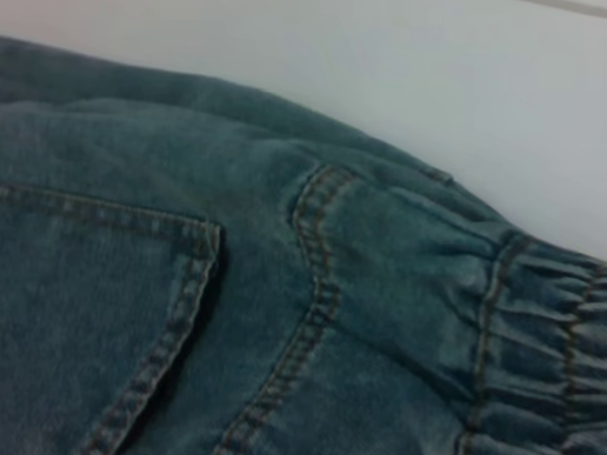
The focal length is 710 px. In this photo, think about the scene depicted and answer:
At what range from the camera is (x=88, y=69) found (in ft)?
1.059

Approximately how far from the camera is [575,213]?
249mm

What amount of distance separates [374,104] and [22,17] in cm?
18.5

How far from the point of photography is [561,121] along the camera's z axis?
26.6 centimetres

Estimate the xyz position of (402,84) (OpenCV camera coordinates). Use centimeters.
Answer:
(4.0, -5.8, 28.9)

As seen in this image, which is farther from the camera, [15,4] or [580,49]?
[15,4]

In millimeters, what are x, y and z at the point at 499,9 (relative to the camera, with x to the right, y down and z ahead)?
(81, -90, 296)

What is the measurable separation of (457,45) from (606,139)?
0.072m

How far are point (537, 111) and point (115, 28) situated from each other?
0.194m

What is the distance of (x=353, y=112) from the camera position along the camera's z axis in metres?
0.288

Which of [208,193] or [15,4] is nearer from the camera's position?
[208,193]

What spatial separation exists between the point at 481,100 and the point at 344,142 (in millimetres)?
56

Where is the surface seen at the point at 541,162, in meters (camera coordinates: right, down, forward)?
(0.087, -0.024, 0.260)

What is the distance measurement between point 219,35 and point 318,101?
61mm

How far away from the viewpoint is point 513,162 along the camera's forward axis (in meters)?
0.263

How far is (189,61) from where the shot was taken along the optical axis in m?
0.318

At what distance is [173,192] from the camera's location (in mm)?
269

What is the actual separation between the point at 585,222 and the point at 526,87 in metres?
0.061

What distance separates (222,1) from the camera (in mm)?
330

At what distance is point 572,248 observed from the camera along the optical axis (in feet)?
0.800
